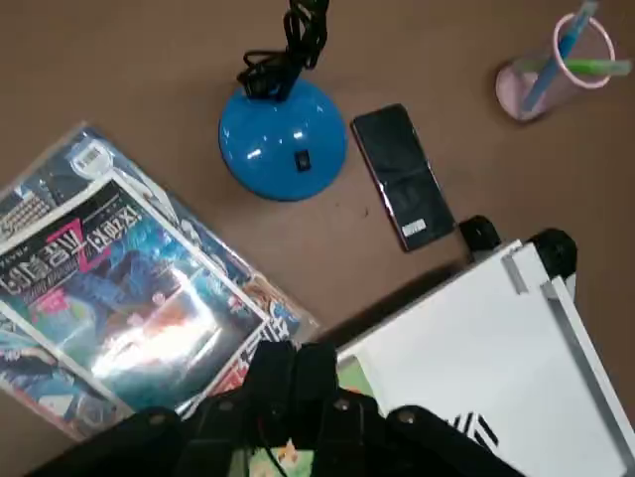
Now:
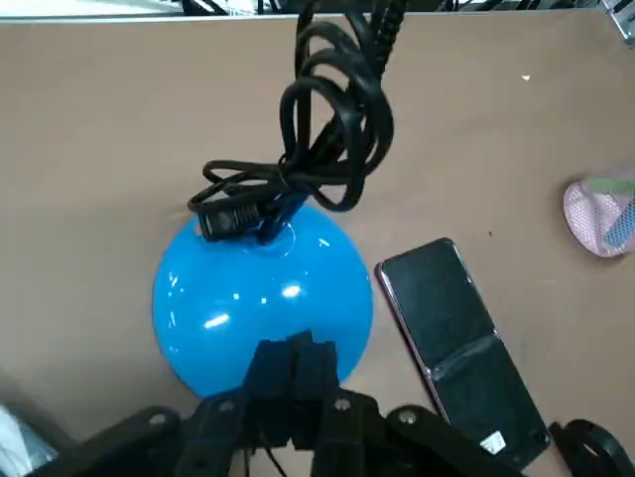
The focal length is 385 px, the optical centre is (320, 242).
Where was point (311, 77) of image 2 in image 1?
[294, 10]
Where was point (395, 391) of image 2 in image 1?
[357, 193]
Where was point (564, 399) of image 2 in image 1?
[471, 207]
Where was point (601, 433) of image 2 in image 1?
[483, 218]
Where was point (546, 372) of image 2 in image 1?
[461, 190]
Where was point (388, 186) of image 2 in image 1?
[361, 68]
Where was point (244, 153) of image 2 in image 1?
[265, 47]
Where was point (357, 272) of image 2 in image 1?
[338, 123]
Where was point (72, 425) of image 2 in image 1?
[189, 197]
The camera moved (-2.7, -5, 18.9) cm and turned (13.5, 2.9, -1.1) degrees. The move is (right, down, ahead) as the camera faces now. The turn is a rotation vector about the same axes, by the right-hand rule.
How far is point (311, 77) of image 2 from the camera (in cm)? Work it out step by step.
Same point in image 1: (294, 10)
Lens distortion: small
Without the rotation = (294, 10) rotated by (-13.5, -2.9, 1.1) degrees = (281, 119)
Shift in y = 119 - 77 = 42 px
Pixels from centre = 119 - 242 = -123 px
Depth = (focal length * move down - pixels from centre * move ahead) / shift = (385 * (-5) - (-123) * 18.9) / 42 = (-1925 - (-2324.7)) / 42 = 399.7 / 42 = 9.5 cm
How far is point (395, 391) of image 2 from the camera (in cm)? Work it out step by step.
Same point in image 1: (357, 193)
Lens distortion: small
Without the rotation = (357, 193) rotated by (-13.5, -2.9, 1.1) degrees = (337, 285)
Shift in y = 285 - 391 = -106 px
Pixels from centre = 285 - 242 = 43 px
Depth = (focal length * move down - pixels from centre * move ahead) / shift = (385 * (-5) - 43 * 18.9) / (-106) = (-1925 - 812.7) / (-106) = -2737.7 / (-106) = 25.8 cm
